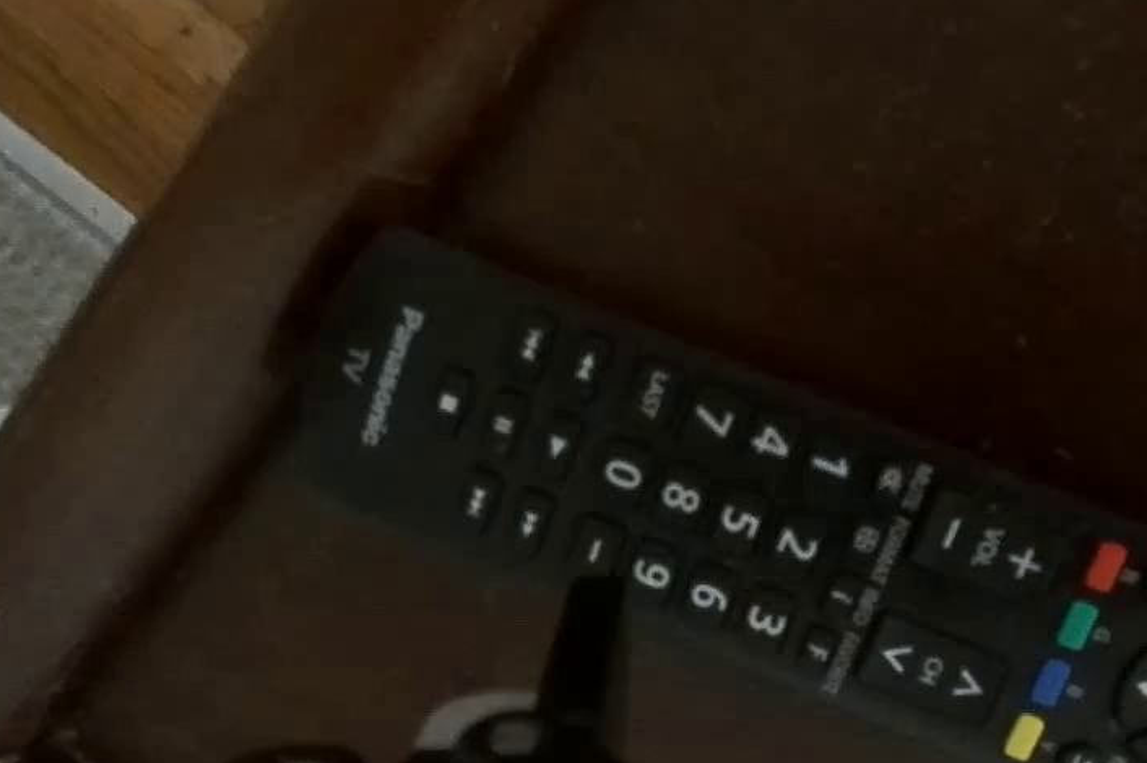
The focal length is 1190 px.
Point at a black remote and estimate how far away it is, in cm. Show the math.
Pixel: (973, 607)
Opposite edges: (827, 701), (935, 444)
Size in pixels = sqrt((935 - 827)^2 + (701 - 444)^2) = 279 px
Real size ≈ 4.8 cm
Distance = focal length * real size / size in pixels = 1190 * 4.8 / 279 = 20.5 cm
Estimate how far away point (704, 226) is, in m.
0.218
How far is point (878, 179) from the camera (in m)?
0.213
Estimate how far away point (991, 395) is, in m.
0.216
